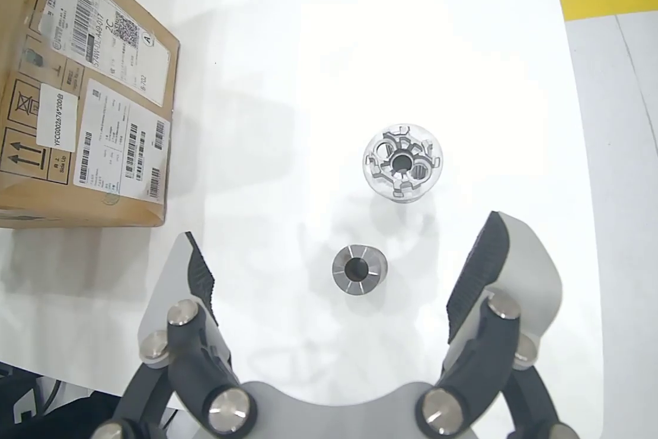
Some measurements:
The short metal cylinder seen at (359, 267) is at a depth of two hundred forty-two millimetres.
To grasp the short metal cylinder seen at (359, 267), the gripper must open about forty-seven millimetres.
